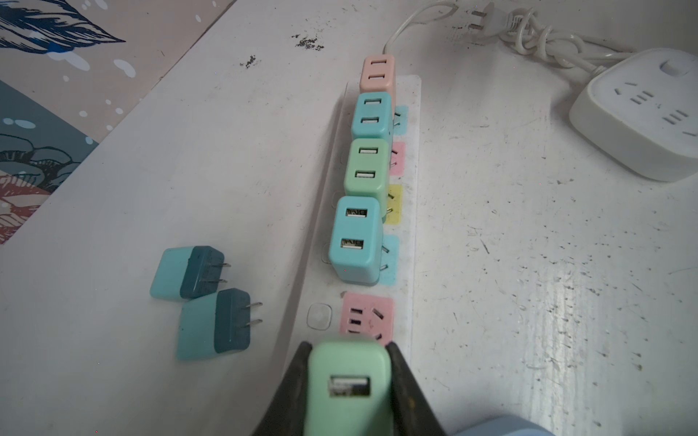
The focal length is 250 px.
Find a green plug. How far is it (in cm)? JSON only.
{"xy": [347, 389], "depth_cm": 7.2}
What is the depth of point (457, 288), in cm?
18.5
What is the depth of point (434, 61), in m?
0.301
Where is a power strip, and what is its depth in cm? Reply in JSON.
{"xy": [406, 264], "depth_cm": 17.0}
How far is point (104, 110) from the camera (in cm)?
37.5
